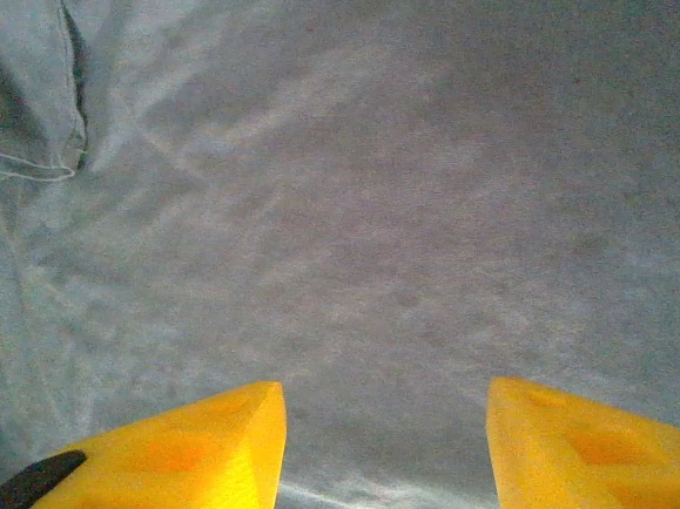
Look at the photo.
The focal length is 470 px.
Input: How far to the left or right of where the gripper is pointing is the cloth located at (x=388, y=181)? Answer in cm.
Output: right by 0.3 cm
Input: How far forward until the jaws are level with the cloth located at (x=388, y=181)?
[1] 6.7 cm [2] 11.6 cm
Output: [2]
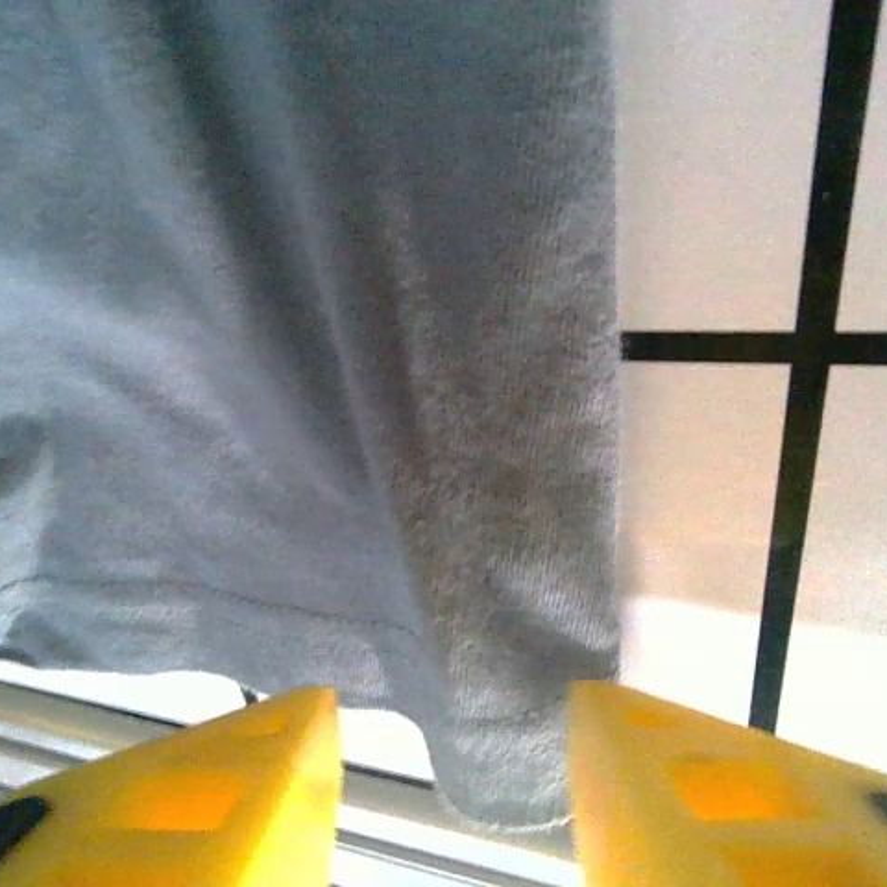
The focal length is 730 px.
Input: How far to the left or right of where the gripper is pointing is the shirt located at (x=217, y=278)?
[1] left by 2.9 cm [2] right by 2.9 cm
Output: [1]
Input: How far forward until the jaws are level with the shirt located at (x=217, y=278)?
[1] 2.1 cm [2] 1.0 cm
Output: [1]
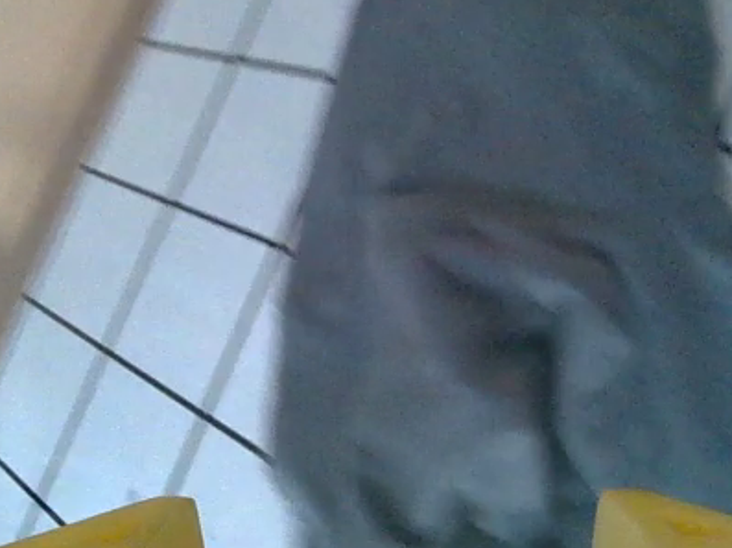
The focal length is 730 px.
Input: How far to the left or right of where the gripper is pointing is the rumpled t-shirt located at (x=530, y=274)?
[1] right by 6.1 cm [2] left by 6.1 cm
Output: [1]
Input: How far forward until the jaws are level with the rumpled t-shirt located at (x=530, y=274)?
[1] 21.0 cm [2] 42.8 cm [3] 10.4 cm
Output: [1]
